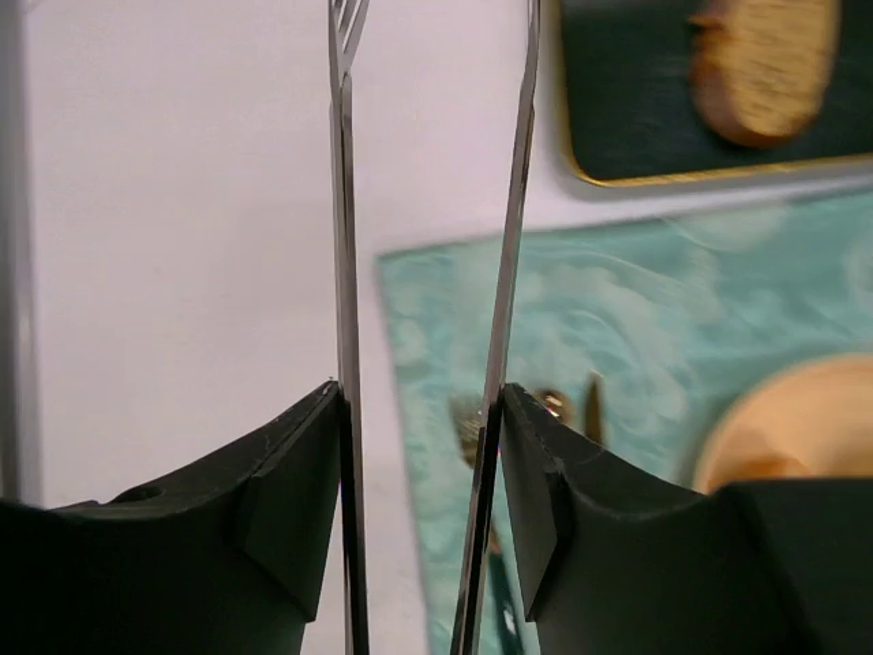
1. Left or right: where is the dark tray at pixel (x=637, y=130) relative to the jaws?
right
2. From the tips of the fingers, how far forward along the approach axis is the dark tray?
0.259 m
